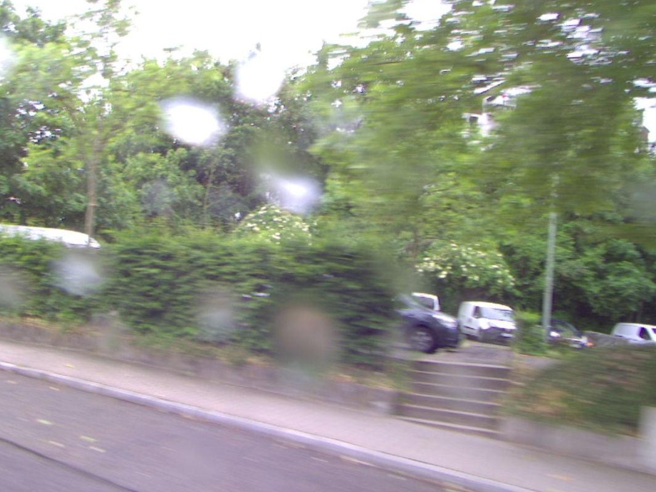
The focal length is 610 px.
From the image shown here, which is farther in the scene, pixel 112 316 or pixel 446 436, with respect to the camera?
pixel 112 316

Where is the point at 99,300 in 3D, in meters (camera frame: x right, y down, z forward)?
(-4.61, 1.03, 11.78)

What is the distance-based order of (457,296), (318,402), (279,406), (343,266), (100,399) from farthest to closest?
1. (457,296)
2. (343,266)
3. (318,402)
4. (279,406)
5. (100,399)

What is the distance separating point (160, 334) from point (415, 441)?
5.35 meters

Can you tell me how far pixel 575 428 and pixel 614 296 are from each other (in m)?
26.4

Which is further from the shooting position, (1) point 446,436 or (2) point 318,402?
(2) point 318,402

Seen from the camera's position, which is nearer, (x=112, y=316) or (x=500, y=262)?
(x=112, y=316)

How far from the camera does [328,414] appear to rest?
339 inches

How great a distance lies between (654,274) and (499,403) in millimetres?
27238

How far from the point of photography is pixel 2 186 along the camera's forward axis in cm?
1940

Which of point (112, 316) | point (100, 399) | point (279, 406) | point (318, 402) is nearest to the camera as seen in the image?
point (100, 399)

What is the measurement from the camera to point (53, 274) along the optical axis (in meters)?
12.2

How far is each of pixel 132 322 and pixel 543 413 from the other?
7298 millimetres

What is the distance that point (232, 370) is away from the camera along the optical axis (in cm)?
1003

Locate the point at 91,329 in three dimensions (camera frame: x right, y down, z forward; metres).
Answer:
(-4.77, 1.60, 11.74)

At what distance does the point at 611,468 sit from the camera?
7.62 m

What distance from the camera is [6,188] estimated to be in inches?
768

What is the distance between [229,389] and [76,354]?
3.62 m

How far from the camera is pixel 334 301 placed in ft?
32.6

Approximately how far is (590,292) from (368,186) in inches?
979

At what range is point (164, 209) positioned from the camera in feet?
98.0

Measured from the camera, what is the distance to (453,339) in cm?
1501

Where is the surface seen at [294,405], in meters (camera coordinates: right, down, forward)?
(-0.50, 2.26, 8.89)
